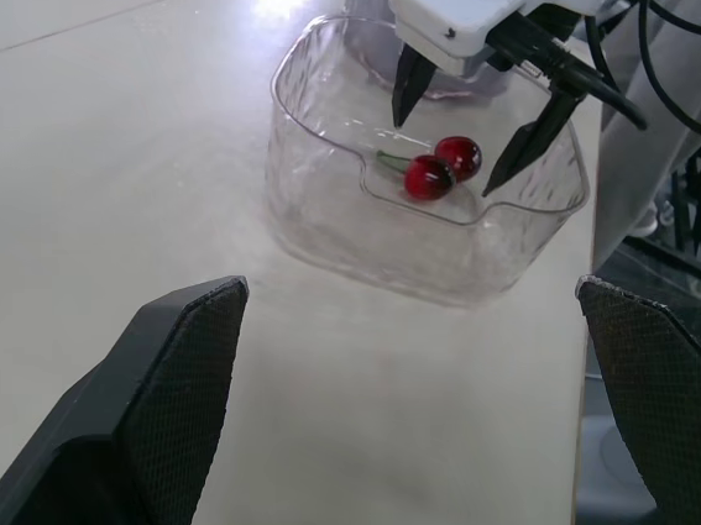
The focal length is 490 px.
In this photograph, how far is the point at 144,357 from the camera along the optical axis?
0.214ft

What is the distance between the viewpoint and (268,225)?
0.848ft

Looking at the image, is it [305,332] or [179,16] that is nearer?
[305,332]

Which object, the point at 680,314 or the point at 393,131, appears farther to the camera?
the point at 393,131

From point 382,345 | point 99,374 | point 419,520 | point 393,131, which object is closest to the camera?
point 99,374

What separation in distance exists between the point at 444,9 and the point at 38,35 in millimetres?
286

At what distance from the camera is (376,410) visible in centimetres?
20.2

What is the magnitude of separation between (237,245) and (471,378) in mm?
130

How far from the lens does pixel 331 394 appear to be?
0.202m

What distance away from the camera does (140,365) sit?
64 millimetres

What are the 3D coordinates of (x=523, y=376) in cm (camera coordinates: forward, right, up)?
(23.5, 8.5, -5.6)

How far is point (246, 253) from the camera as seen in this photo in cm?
24.2

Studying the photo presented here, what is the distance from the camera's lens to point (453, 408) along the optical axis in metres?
0.213

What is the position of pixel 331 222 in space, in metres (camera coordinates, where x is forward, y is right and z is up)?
(0.271, -0.010, 0.022)

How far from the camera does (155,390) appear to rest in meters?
0.062

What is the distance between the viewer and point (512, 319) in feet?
0.846

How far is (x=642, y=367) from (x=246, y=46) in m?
0.381

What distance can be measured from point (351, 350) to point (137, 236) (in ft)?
0.373

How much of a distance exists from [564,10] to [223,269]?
202 millimetres

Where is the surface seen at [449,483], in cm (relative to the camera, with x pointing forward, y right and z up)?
(18.9, 3.9, -8.7)

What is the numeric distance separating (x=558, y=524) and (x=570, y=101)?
0.610 feet

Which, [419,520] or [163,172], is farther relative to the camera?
[163,172]

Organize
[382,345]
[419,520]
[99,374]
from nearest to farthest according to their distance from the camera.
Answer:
[99,374] → [419,520] → [382,345]
